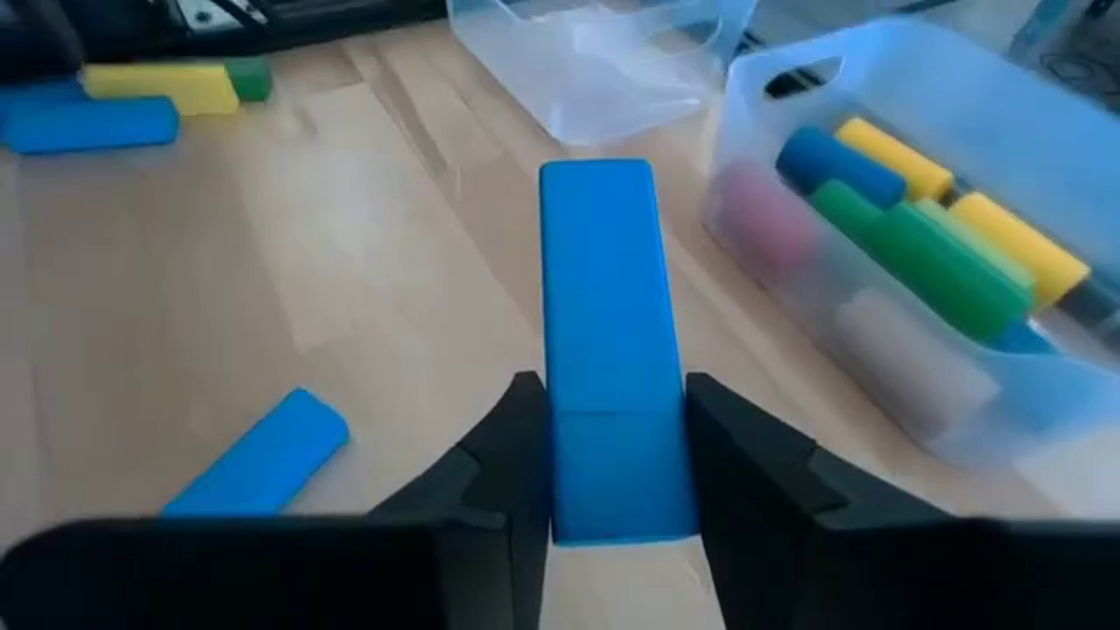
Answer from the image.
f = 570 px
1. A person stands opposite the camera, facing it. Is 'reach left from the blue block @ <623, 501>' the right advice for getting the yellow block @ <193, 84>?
no
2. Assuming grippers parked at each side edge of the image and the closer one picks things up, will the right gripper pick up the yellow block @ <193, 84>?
no
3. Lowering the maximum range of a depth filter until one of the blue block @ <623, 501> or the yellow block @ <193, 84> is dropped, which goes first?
the yellow block
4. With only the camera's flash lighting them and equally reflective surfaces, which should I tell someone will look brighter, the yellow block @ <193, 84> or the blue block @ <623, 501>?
the blue block
